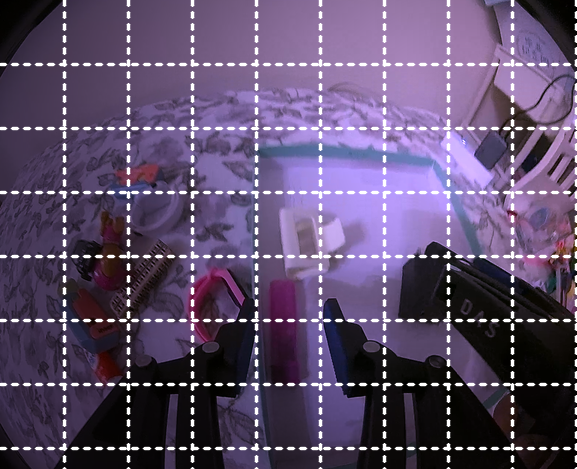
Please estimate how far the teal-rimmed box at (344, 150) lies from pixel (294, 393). 240 millimeters
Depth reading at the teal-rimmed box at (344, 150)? 234 millimeters
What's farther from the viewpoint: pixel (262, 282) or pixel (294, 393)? Pixel (262, 282)
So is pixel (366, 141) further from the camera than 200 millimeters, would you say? Yes
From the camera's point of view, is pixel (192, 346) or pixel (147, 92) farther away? Pixel (147, 92)
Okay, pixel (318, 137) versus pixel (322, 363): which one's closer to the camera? Pixel (322, 363)
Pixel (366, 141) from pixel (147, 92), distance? 460 millimeters
